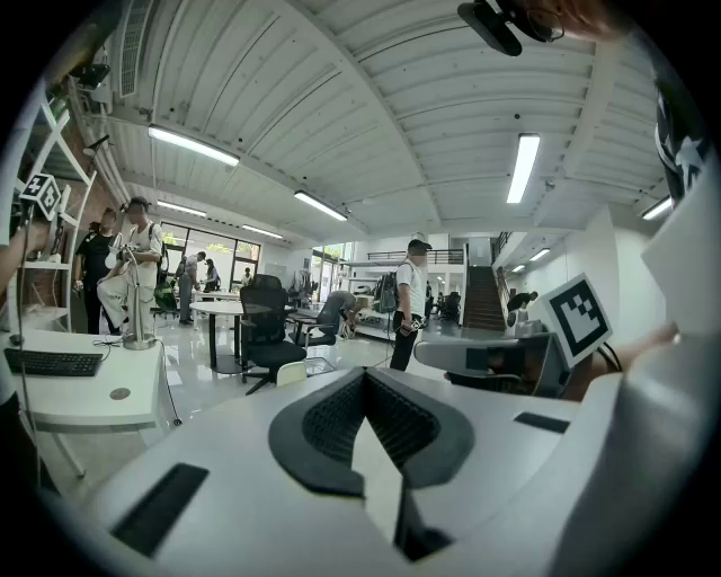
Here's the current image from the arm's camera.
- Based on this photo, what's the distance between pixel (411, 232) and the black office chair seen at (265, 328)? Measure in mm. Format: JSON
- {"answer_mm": 3546}
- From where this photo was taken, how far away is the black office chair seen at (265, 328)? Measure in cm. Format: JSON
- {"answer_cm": 160.4}
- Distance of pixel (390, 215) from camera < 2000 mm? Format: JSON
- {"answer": false}
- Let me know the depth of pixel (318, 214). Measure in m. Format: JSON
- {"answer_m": 3.813}
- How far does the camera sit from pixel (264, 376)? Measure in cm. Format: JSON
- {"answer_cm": 144.5}
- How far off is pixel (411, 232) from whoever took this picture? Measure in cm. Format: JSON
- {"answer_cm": 380.5}
